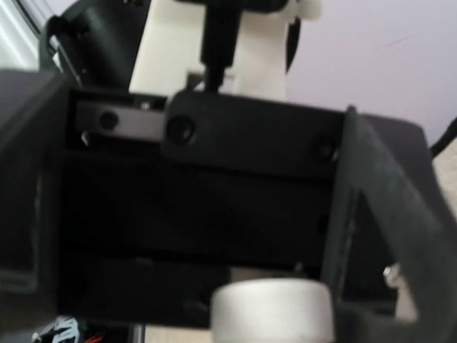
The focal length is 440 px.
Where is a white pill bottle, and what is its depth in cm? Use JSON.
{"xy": [268, 330], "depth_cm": 7.8}
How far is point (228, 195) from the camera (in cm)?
11.5
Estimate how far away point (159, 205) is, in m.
0.11
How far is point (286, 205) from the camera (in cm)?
11.8
